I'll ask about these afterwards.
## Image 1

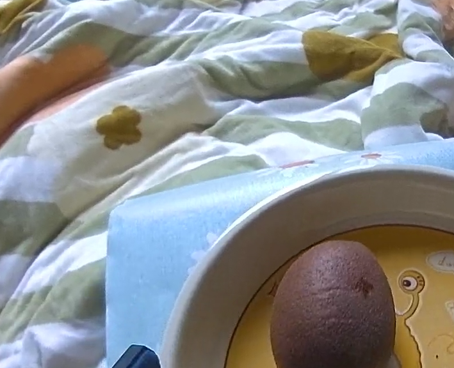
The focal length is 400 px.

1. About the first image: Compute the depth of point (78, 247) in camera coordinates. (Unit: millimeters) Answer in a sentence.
From where the picture was taken, point (78, 247) is about 461 mm away.
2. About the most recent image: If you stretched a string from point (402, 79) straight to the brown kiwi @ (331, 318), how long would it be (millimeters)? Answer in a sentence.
The distance from point (402, 79) to the brown kiwi @ (331, 318) is 403 mm.
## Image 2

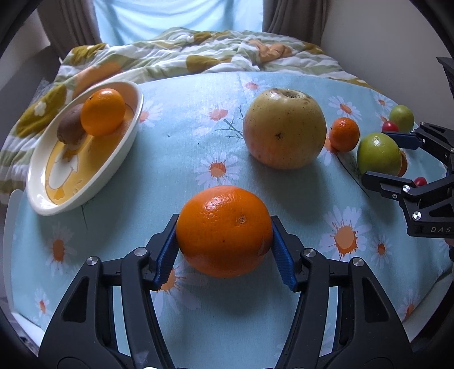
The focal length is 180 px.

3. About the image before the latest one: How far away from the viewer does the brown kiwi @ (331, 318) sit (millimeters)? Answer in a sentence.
From the look of it, the brown kiwi @ (331, 318) is 128 mm from the camera.
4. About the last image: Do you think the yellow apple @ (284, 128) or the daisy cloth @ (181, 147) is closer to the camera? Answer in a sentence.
Of the yellow apple @ (284, 128) and the daisy cloth @ (181, 147), the shallower in depth is the yellow apple.
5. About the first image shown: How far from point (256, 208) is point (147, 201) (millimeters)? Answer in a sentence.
The straight-line distance between point (147, 201) and point (256, 208) is 101 mm.
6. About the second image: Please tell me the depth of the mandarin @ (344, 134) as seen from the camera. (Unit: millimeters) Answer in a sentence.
The distance from the camera to the mandarin @ (344, 134) is 143 mm.
